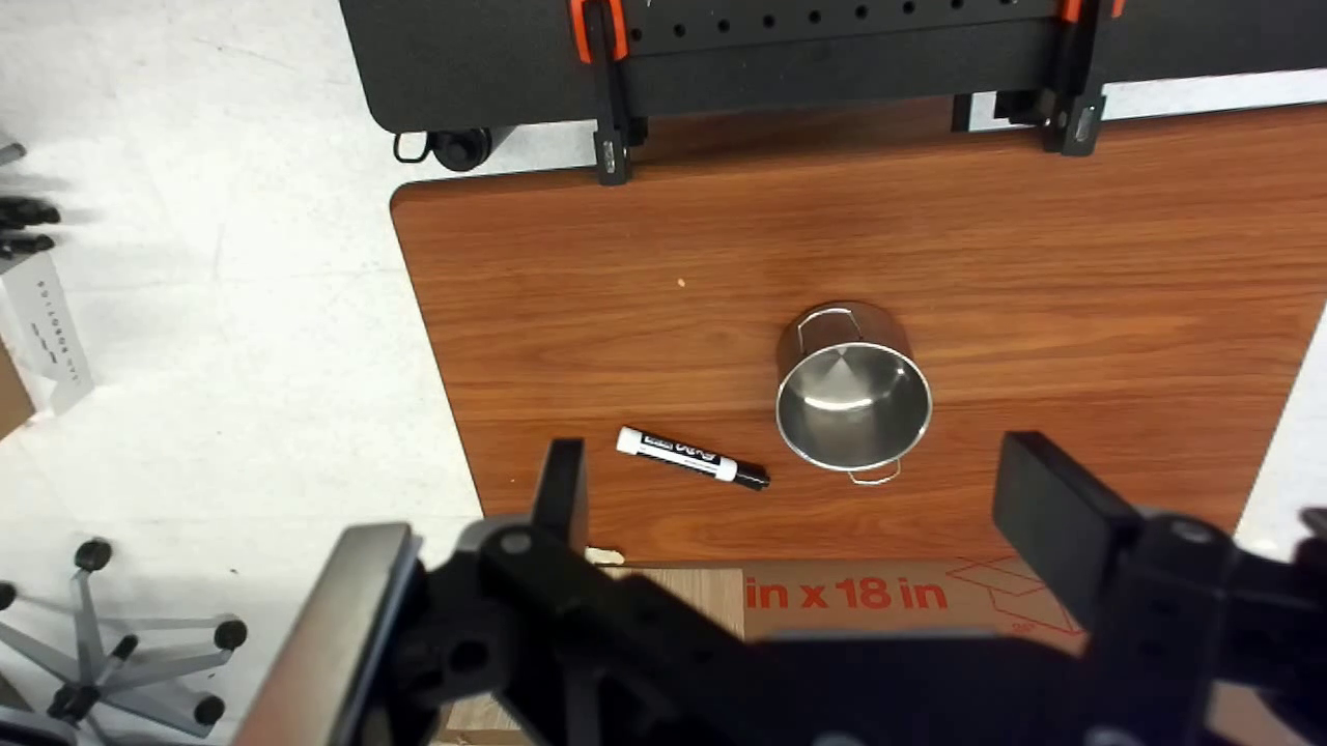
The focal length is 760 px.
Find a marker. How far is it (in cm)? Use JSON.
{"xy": [638, 443], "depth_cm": 58.1}
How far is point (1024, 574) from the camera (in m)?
0.618
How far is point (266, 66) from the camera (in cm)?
124.1
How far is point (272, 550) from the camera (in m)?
1.935
